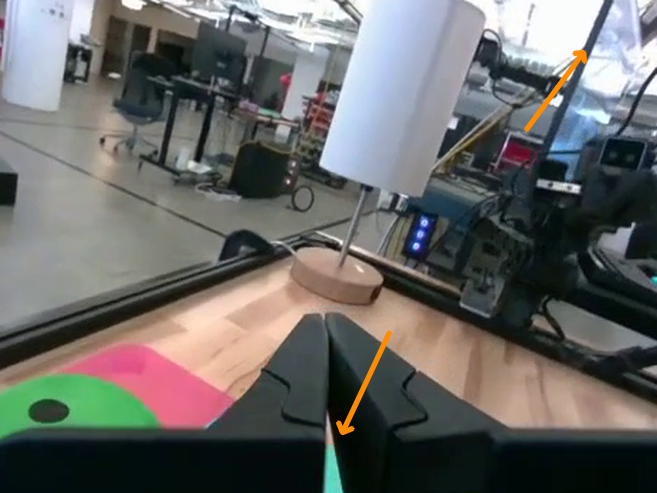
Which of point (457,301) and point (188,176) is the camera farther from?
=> Point (188,176).
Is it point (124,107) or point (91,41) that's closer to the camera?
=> Point (124,107).
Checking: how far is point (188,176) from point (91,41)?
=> 2.76 m.
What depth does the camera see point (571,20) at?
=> 4.51 m.
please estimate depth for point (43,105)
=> 4.89 m.
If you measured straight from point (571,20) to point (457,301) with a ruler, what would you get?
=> 4.79 m.
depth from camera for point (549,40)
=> 4.59 m.
